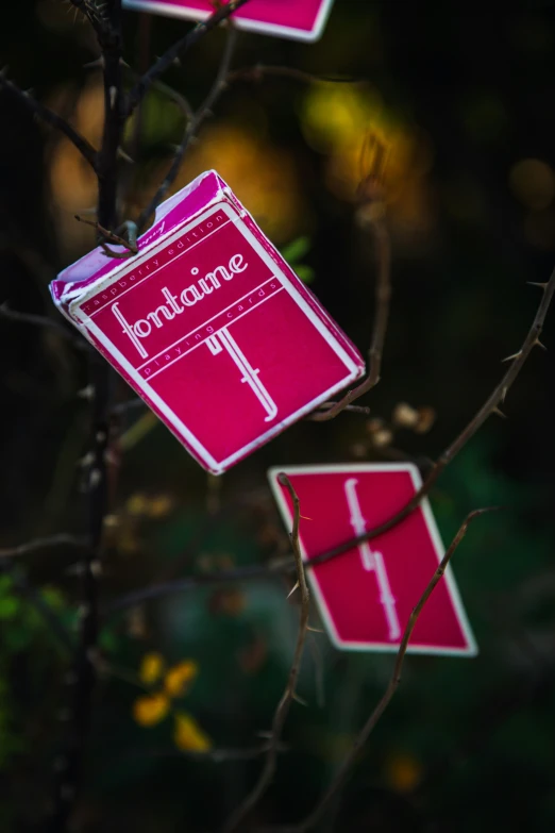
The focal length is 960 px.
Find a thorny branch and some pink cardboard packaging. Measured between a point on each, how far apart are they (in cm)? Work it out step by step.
Thorny branch: pixel (192, 126), depth ≈ 37.7 cm
Pink cardboard packaging: pixel (209, 327), depth ≈ 35.3 cm
Gap in the image plane ≈ 8.2 cm
Depth gap = 37.7 - 35.3 = 2.4 cm
Total distance = √(gap in the image plane² + depth gap²) = √(8.2² + 2.4²) = 8.5 cm
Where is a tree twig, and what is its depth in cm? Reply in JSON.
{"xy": [377, 321], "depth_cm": 38.9}
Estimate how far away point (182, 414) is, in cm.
36.2
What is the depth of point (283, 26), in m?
0.417
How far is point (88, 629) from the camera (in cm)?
43.8
